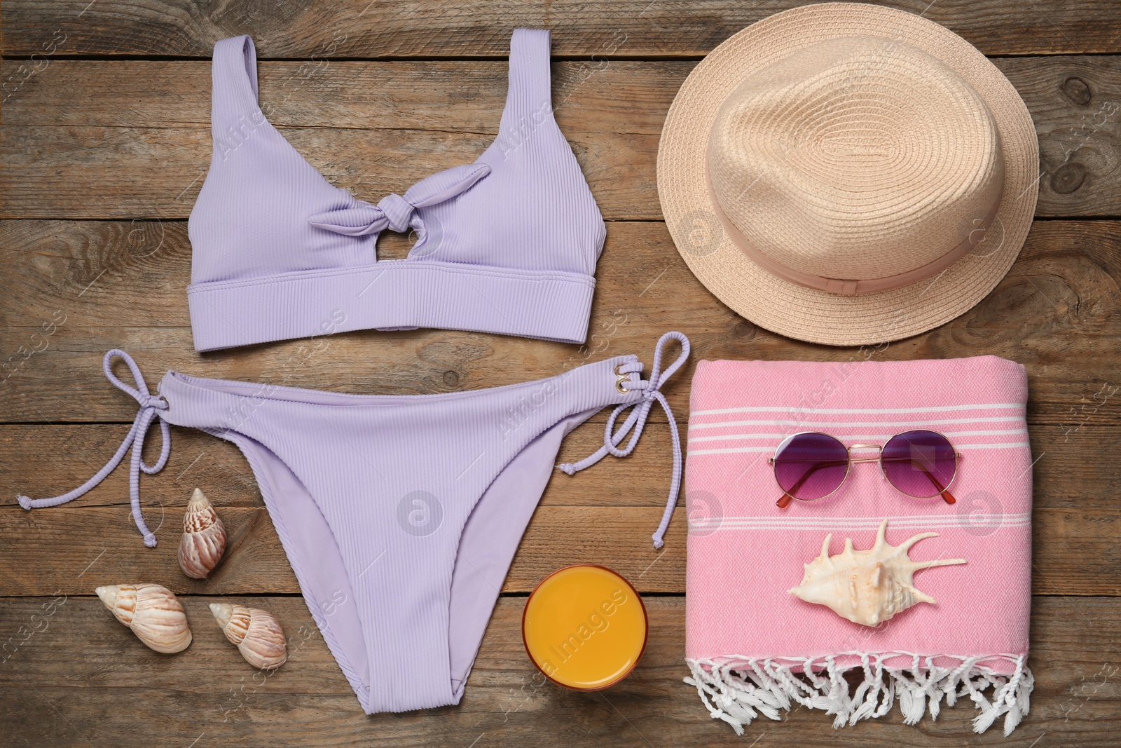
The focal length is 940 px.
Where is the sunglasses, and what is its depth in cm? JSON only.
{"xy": [834, 462], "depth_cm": 71.0}
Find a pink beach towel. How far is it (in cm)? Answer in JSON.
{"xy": [782, 540], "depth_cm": 71.2}
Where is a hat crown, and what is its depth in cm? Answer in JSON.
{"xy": [855, 159], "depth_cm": 67.2}
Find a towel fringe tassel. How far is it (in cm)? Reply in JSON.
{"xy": [870, 695], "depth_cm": 70.8}
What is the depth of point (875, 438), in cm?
72.1
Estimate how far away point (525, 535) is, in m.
0.75
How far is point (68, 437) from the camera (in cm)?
76.2
